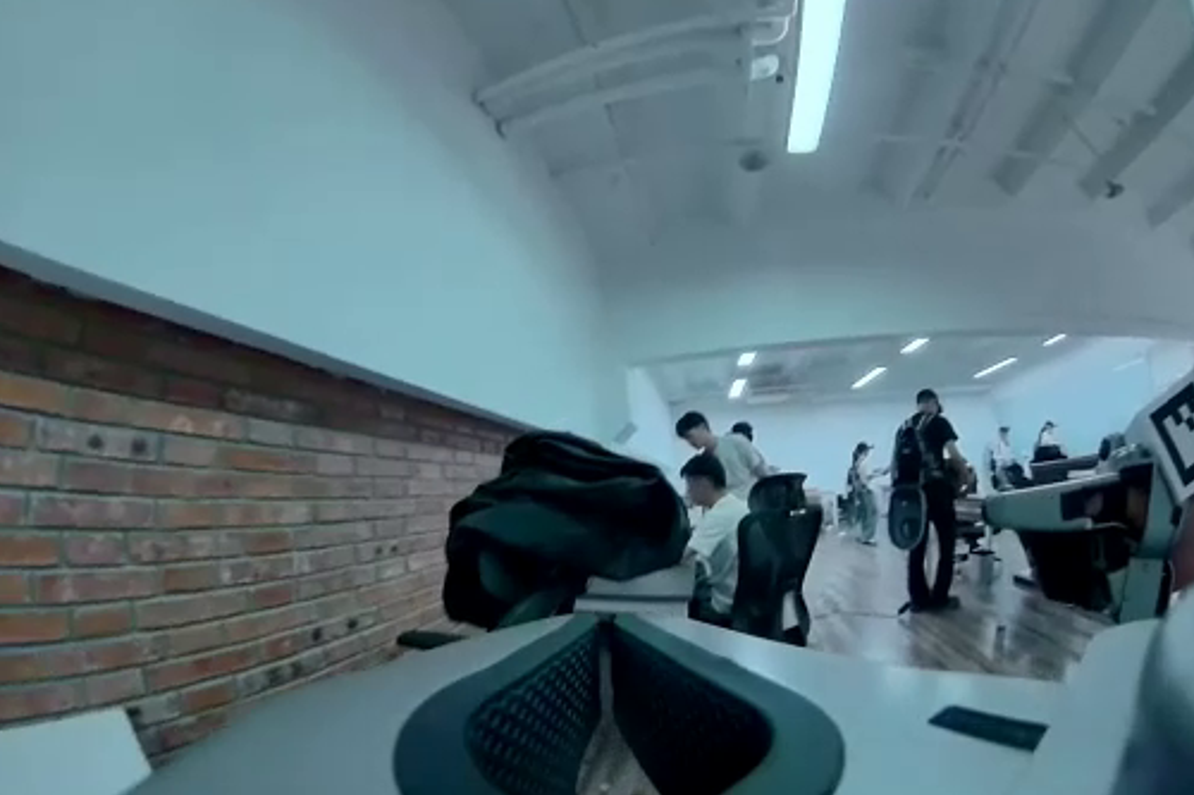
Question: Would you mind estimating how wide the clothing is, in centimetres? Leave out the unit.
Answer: 32.1

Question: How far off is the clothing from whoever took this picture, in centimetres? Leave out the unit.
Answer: 44.6

